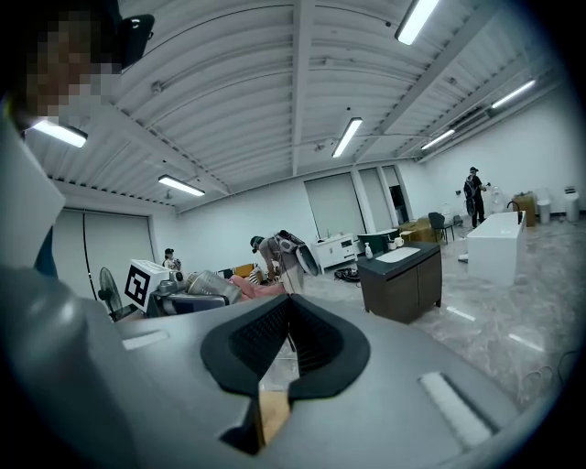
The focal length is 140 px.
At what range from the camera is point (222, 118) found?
1.423 meters

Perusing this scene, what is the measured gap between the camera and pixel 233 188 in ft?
12.036

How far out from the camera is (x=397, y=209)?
13.611 feet

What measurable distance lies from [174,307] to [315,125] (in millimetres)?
2787

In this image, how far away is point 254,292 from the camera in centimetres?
175.3

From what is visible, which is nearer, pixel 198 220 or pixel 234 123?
pixel 234 123

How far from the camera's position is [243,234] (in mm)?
3798

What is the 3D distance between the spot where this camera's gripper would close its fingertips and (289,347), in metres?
1.743

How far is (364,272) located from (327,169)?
10.866 feet

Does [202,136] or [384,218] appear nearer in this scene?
[202,136]

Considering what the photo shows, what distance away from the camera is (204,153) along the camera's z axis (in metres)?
1.981

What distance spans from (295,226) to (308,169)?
1.662 meters

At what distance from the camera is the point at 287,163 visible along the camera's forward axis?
3.273 metres

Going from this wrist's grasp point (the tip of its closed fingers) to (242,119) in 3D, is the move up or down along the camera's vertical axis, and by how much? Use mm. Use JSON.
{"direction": "up", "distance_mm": 1585}

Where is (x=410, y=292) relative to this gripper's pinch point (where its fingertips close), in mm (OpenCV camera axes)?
(1060, 512, 852)

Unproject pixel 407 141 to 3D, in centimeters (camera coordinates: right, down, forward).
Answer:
(339.3, -261.1, 297.6)

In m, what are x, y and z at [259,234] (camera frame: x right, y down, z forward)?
(-0.937, 0.145, 3.803)

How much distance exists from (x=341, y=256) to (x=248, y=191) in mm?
3107

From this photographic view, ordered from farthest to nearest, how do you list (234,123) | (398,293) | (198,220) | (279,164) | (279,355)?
(198,220)
(279,164)
(234,123)
(279,355)
(398,293)

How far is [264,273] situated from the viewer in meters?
3.754

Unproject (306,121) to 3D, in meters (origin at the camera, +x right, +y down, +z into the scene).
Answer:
(0.215, -1.779, 1.931)

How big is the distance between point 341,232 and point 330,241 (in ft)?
2.308

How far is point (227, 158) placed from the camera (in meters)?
2.395

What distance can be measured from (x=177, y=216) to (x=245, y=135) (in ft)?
11.882

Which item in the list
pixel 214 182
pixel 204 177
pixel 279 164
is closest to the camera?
pixel 204 177

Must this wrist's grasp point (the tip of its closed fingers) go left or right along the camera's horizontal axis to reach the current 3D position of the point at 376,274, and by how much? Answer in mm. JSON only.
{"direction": "right", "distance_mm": 701}

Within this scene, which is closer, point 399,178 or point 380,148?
point 380,148
